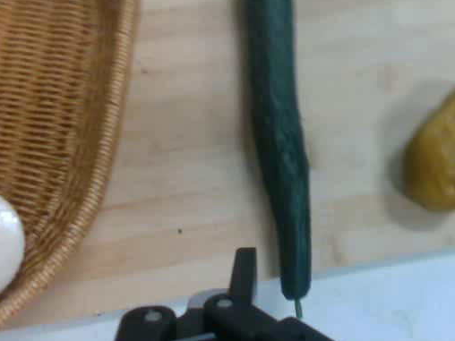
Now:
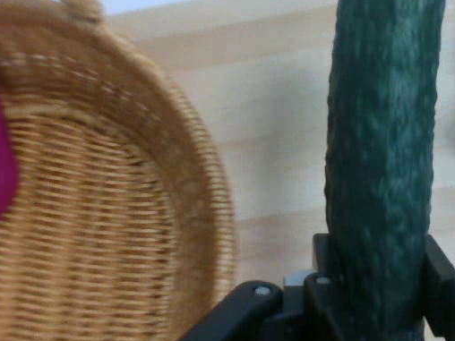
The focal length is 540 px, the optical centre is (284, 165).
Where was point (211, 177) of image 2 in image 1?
out of view
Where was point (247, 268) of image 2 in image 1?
[157, 45]
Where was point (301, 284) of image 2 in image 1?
on the gripper
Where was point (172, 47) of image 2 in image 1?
out of view
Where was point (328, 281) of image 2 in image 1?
on the gripper
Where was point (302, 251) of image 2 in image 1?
[200, 32]
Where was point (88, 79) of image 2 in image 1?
out of view
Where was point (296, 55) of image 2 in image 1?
out of view
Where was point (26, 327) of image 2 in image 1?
out of view
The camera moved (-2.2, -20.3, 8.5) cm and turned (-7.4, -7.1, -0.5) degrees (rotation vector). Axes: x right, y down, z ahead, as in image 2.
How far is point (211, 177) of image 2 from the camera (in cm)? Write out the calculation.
Same point in image 1: out of view, so can't triangulate
Estimated depth: about 24.2 cm
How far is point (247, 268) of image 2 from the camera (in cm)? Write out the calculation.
Same point in image 1: (157, 45)
Lens distortion: small
Without the rotation = (157, 45) rotated by (7.4, 7.1, 0.5) degrees = (224, -28)
Disparity in y = -28 - 268 = -296 px
Pixels from centre = -28 - 165 = -193 px
Depth = (focal length * move down - pixels from centre * move ahead) / disparity = (540 * (-20.3) - (-193) * 8.5) / (-296) = (-10962 - (-1640.5)) / (-296) = -9321.5 / (-296) = 31.5 cm
